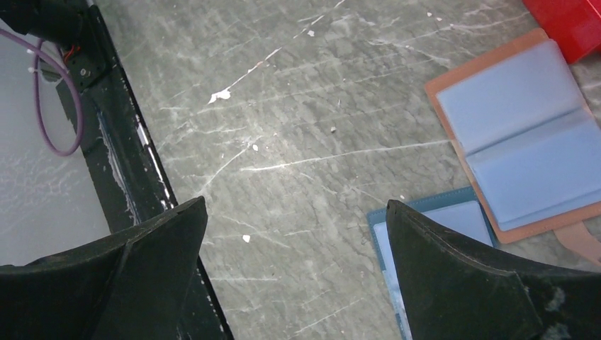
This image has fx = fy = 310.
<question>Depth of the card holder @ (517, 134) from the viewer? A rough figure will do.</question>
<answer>around 0.26 meters</answer>
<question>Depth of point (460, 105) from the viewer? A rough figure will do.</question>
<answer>around 0.27 meters</answer>
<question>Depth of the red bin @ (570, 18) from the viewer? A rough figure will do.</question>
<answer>around 0.22 meters</answer>
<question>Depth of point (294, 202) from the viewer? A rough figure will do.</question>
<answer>around 0.34 meters</answer>
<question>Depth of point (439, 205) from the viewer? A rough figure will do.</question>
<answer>around 0.28 meters</answer>
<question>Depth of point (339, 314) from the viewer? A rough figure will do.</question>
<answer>around 0.32 meters</answer>
